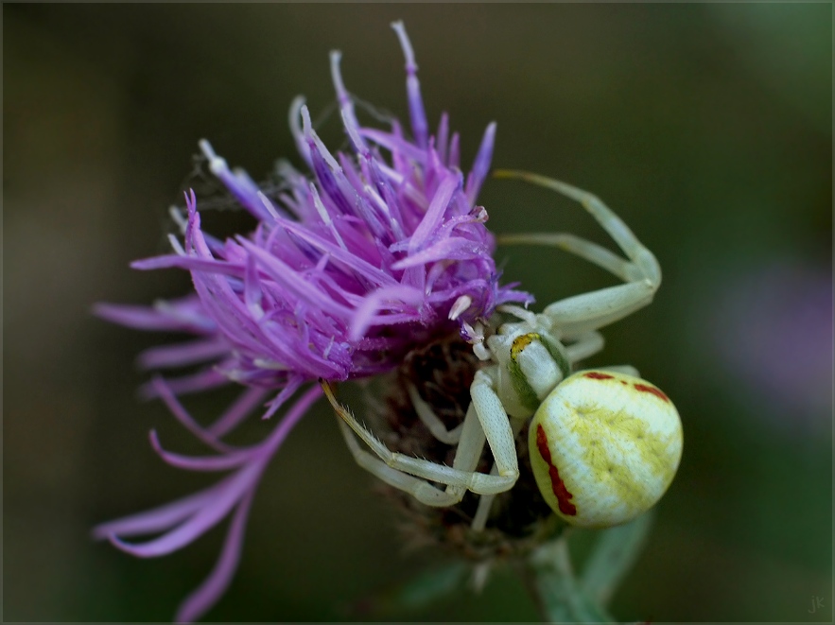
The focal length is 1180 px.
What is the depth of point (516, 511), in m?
0.056
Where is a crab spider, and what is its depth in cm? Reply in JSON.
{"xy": [568, 412], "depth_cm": 5.0}
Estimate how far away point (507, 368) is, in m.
0.053
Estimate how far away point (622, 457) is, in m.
0.049
